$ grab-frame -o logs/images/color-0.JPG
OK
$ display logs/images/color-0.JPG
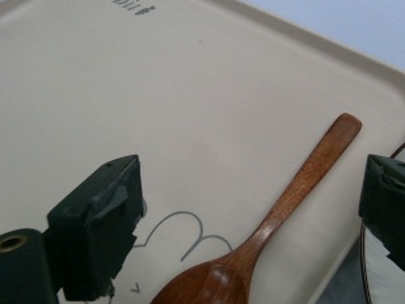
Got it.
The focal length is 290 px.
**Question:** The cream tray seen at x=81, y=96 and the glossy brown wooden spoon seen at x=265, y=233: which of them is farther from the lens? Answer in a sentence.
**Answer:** The cream tray is further away.

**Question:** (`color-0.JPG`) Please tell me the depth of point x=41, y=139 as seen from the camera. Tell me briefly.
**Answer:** Roughly 216 millimetres.

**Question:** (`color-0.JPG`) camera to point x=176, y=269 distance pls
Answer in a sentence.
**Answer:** Its depth is about 153 millimetres.

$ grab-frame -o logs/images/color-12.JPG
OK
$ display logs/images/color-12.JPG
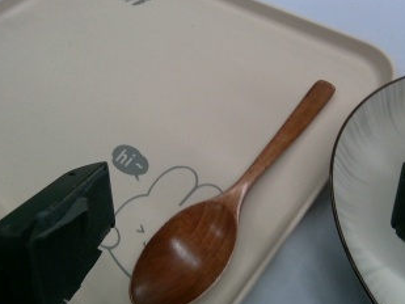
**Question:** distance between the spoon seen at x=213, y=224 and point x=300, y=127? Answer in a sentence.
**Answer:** I get 88 millimetres.

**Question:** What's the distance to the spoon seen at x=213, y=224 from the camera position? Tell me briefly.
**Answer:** 155 millimetres.

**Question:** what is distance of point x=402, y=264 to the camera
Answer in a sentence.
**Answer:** That's 134 millimetres.

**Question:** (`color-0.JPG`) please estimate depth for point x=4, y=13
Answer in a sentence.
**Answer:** It's roughly 306 millimetres from the lens.

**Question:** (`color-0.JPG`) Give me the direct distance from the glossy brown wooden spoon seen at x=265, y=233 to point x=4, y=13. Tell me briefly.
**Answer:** Around 336 millimetres.

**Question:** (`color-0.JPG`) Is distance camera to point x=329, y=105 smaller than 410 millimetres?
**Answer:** Yes

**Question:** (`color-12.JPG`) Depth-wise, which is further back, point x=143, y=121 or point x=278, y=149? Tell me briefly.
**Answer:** Point x=143, y=121.

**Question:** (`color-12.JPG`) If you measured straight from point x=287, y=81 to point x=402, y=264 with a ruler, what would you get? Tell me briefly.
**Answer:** 141 millimetres or so.

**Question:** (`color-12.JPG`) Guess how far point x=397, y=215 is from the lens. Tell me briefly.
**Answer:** Close to 80 millimetres.

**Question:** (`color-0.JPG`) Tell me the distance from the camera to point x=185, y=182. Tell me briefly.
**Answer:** 178 millimetres, roughly.

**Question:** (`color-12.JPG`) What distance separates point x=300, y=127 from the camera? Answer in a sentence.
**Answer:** I'd say 186 millimetres.

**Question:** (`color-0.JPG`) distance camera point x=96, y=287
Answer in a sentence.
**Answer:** I'd estimate 69 millimetres.

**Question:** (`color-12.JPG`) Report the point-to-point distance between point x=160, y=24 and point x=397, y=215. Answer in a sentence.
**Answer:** It's about 263 millimetres.

